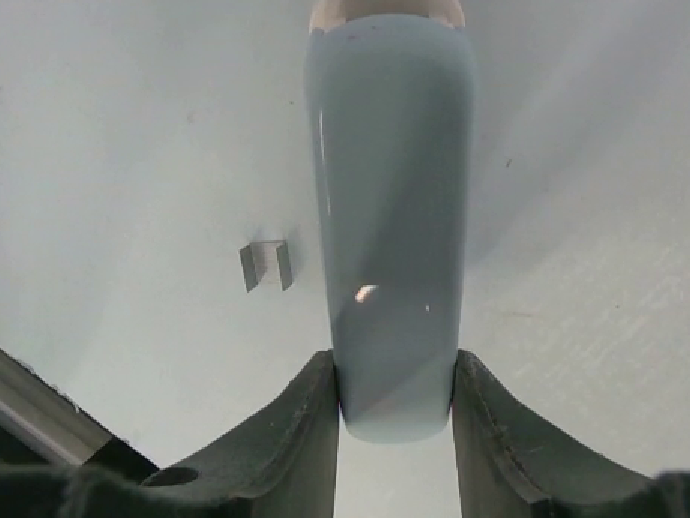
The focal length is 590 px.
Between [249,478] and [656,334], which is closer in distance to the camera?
[249,478]

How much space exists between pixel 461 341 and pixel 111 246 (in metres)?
0.122

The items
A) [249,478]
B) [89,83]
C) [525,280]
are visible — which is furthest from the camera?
[89,83]

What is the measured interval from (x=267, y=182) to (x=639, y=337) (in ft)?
0.397

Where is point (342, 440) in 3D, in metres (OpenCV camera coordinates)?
(0.000, 0.028, 0.088)

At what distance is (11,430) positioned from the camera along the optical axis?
0.800 ft

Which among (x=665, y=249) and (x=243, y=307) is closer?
(x=665, y=249)

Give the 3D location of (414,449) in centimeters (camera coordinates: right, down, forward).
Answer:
(2.4, 6.6, 19.7)

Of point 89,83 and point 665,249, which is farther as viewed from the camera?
point 89,83

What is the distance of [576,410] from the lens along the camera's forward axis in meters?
0.177

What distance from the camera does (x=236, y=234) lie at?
0.193 meters

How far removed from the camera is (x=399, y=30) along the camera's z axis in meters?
0.097

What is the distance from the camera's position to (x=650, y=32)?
14.3cm

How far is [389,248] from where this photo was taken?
114 mm

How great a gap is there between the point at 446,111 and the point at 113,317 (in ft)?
0.525

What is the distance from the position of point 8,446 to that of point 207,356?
10.2 cm

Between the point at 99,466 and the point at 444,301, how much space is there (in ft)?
0.614

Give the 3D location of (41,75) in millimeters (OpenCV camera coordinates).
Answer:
(-95, -57, 196)

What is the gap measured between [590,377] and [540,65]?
3.65 inches

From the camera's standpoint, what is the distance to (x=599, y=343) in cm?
16.9

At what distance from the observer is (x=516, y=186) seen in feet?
0.534

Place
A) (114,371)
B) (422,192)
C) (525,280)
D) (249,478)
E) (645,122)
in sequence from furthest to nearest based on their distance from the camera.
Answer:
(114,371), (525,280), (645,122), (422,192), (249,478)

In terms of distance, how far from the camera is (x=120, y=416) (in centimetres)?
23.1
